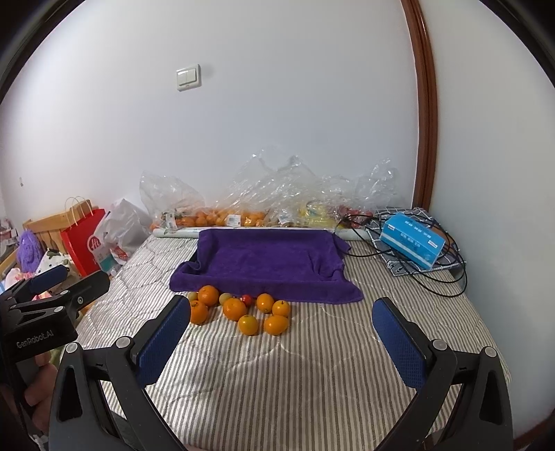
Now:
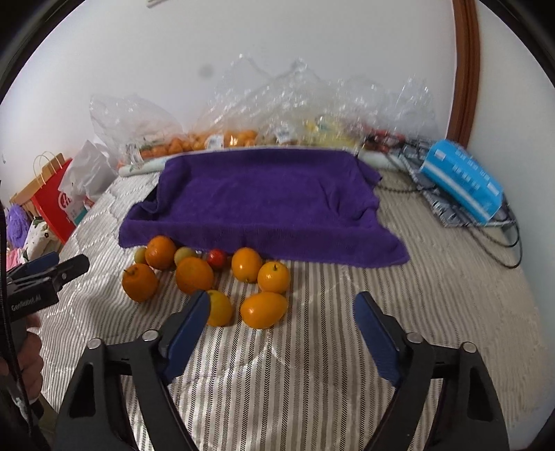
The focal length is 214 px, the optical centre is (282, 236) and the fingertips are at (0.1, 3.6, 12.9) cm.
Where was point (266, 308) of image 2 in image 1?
[278, 323]
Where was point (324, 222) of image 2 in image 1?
[310, 279]
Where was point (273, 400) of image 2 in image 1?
[282, 370]
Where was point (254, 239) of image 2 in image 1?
[269, 289]
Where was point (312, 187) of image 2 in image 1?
[303, 257]
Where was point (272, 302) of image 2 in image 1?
[281, 320]
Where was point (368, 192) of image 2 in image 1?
[337, 259]
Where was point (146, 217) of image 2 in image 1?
[191, 272]
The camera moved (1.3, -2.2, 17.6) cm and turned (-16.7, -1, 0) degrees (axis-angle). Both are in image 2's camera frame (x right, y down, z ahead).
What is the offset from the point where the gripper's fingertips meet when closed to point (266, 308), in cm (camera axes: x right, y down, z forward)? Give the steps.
Same point in image 1: (278, 323)
Lens distortion: too large to triangulate
Estimated depth ≈ 17.3 cm
Right of the camera ≈ -1.3 cm
Down from the camera ≈ 6.1 cm
From the fingertips = (right, down, depth) - fingertips = (-1.3, 6.1, 17.3) - (0.1, 3.6, 12.9) = (-1.4, 2.5, 4.4) cm
Is that point where the fingertips would close? no
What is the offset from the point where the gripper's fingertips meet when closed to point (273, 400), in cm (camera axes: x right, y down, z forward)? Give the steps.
Same point in image 1: (282, 370)
Lens distortion: too large to triangulate
Estimated depth ≈ 13.5 cm
Right of the camera ≈ -0.7 cm
Down from the camera ≈ 13.3 cm
From the fingertips = (right, down, depth) - fingertips = (-0.7, 13.3, 13.5) - (0.1, 3.6, 12.9) = (-0.8, 9.7, 0.6) cm
Is that point where the fingertips would close? no
